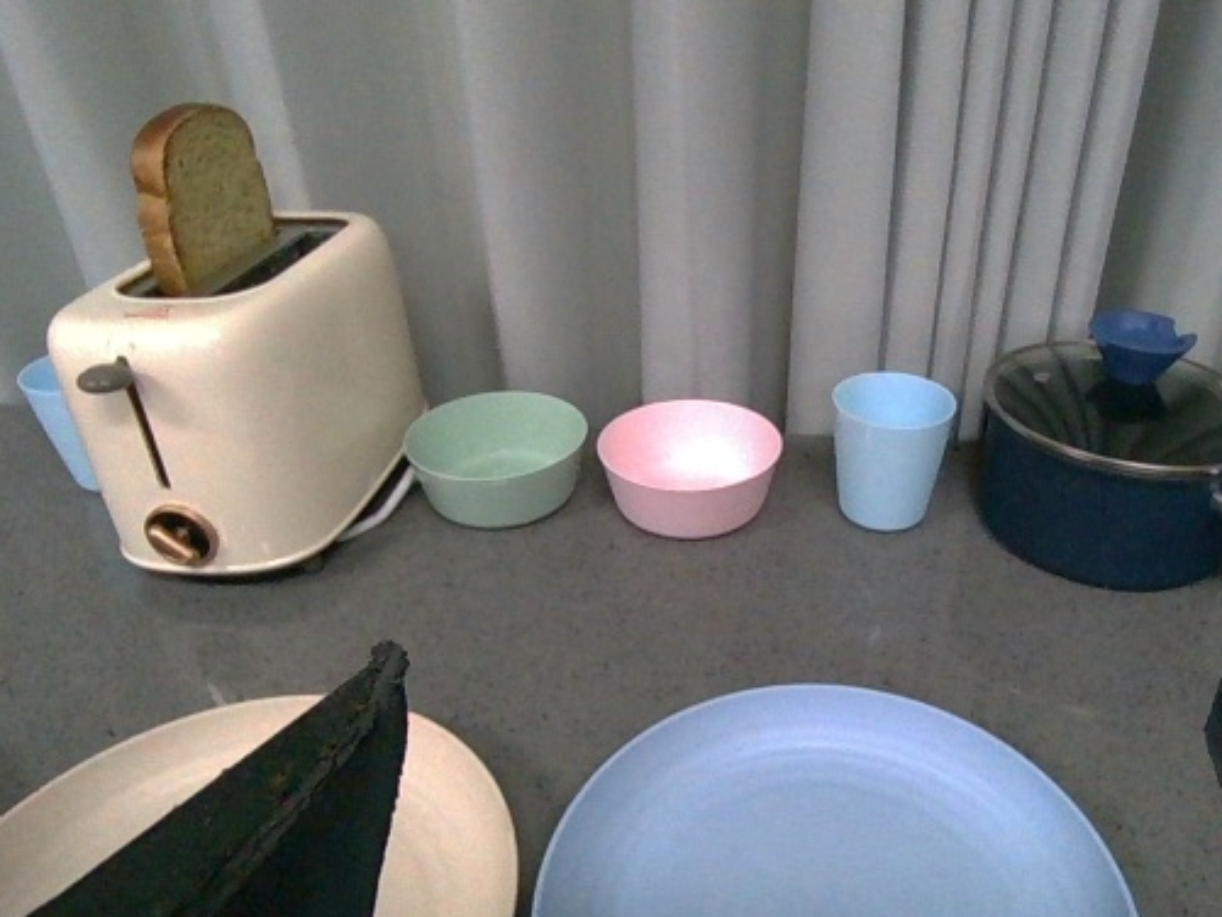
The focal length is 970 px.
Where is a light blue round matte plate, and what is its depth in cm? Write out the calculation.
Position in the image: (840, 874)
Edge pixels: (542, 865), (1115, 865)
Apparent size = 1115 − 542 = 573 px
Real size ≈ 22.3 cm
Distance = focal length × real size ÷ apparent size = 970 × 22.3 ÷ 573 = 37.8 cm
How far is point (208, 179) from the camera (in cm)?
55.2
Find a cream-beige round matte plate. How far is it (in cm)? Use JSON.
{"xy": [457, 867], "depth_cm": 38.7}
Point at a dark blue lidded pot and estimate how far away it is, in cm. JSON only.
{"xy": [1125, 471], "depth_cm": 52.3}
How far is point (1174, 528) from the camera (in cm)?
53.9
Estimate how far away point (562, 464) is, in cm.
61.6
